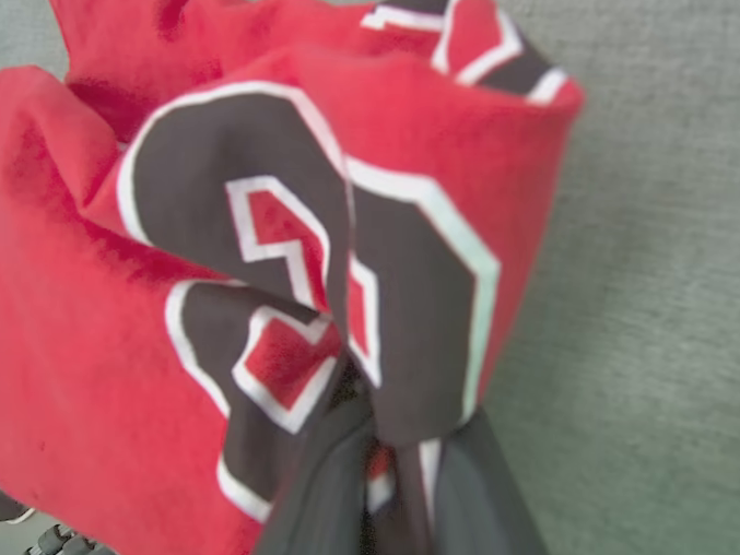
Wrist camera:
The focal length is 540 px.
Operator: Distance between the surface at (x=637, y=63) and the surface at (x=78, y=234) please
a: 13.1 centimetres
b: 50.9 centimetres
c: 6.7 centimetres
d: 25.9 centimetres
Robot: a
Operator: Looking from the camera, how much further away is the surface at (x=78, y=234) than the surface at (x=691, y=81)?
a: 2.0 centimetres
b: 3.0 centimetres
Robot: b
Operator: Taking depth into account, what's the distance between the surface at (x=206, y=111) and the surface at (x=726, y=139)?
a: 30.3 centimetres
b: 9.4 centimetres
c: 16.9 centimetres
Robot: b
